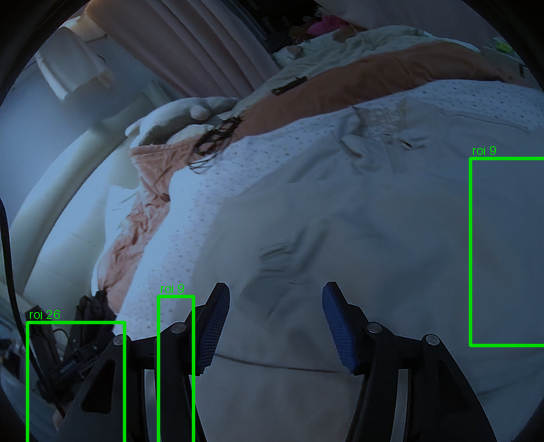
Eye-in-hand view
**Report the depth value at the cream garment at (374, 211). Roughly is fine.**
About 21 cm from the camera.

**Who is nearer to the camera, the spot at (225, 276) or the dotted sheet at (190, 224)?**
Pretty sure it's the spot at (225, 276).

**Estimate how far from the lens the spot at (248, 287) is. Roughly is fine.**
24 cm.

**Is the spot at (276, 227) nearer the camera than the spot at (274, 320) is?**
Nope

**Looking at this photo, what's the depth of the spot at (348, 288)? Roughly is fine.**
Maybe 18 cm.

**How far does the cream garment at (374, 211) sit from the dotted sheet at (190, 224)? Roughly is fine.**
My estimate is 41 cm.

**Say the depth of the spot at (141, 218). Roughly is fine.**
Close to 77 cm.

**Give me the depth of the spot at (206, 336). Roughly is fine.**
I'd say 8 cm.

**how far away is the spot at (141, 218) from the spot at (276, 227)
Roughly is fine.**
My estimate is 76 cm.

